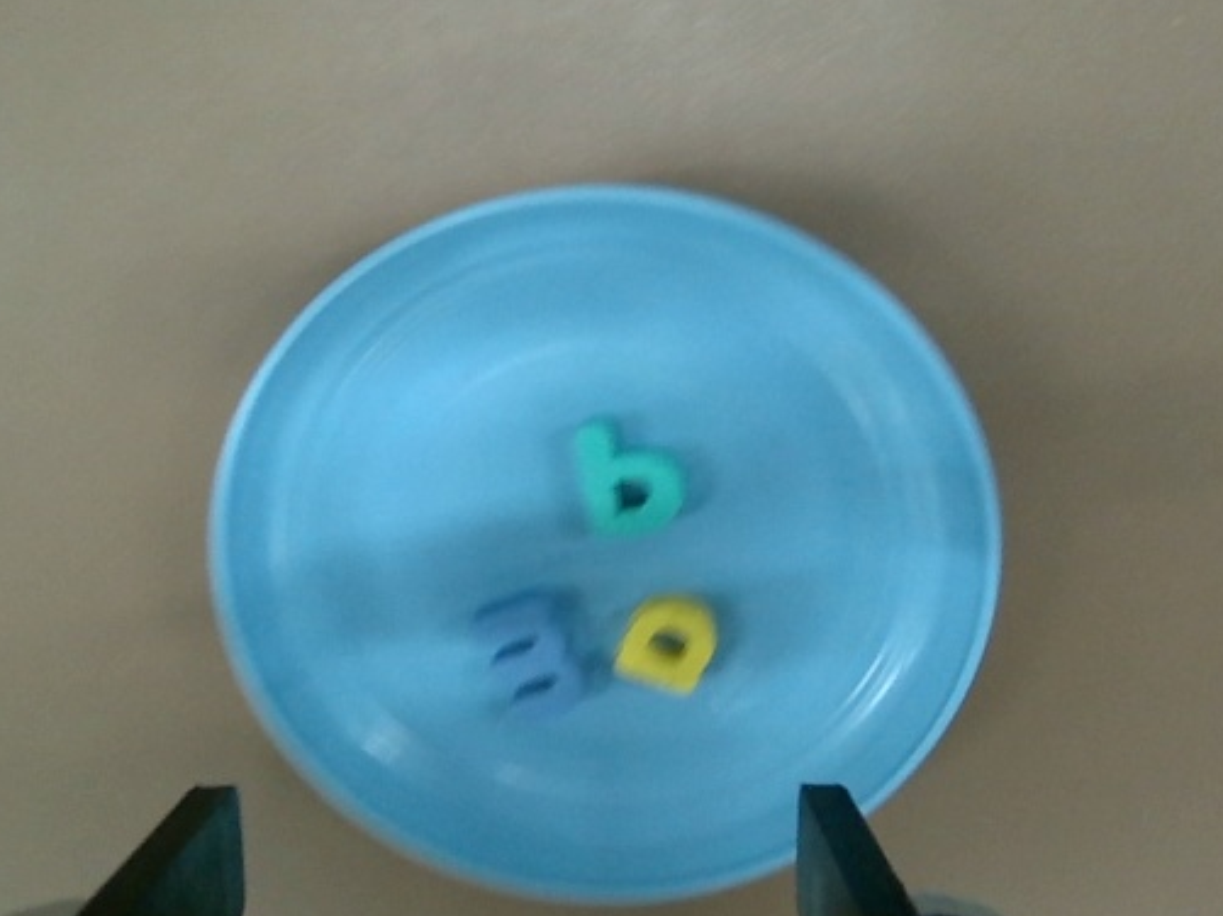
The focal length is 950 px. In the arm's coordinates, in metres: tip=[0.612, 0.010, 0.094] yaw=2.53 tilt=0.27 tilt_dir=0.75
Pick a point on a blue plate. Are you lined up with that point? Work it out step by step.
Blue plate: at (405, 344)
Where the gripper would land: (562, 558)
Gap right in the picture ≈ -0.037 m
Gap up in the picture ≈ 0.060 m
Picture right, in the arm's axes = (cos(yaw), sin(yaw)) = (cos(2.53), sin(2.53)) = (-0.819, 0.574)
Picture up, in the arm's axes = (-sin(yaw), cos(yaw)) = (-0.574, -0.819)
Move = gap right · picture right + gap up · picture up = -0.037 · (-0.819, 0.574) + 0.060 · (-0.574, -0.819) = (-0.004, -0.070) m
Goal = tip + move = (0.612, 0.010) + (-0.004, -0.070) = (0.608, -0.060) m
Length of the move = √((-0.004)² + (-0.070)²) = 0.070 m
Lined up (within 0.02 m)? 0.070 ≥ 0.02, so no
